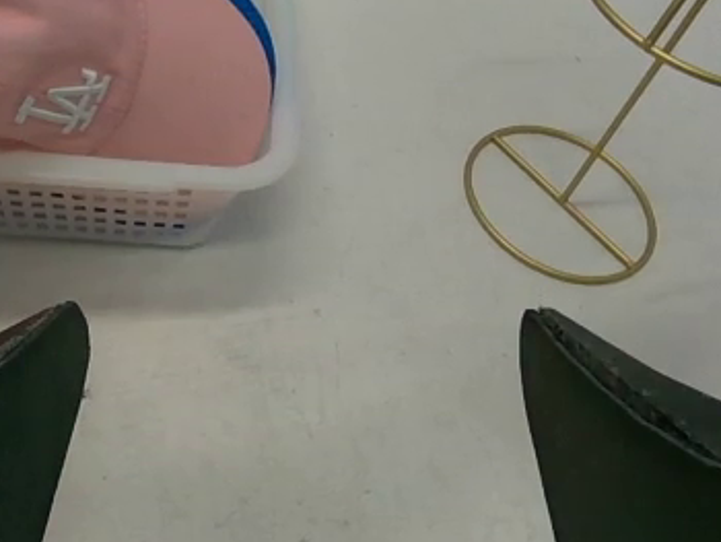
Kindly provide the distance between the surface at [130, 155] and the surface at [684, 427].
approximately 33.3 cm
Is the surface at [157, 357] or the surface at [481, 149] the nearer one?
the surface at [157, 357]
Next: depth of the surface at [153, 271] minus depth of the surface at [225, 56].
approximately 6.3 cm
In three-dimensional space, how far apart are the surface at [153, 271] and the surface at [225, 56]?
approximately 13.4 cm
Would the surface at [130, 155] be more than 20 cm from the camera in this shot?
yes
Depth reading at the surface at [684, 427]?
approximately 9.1 cm
Estimate depth: the surface at [134, 398].
approximately 41.5 cm
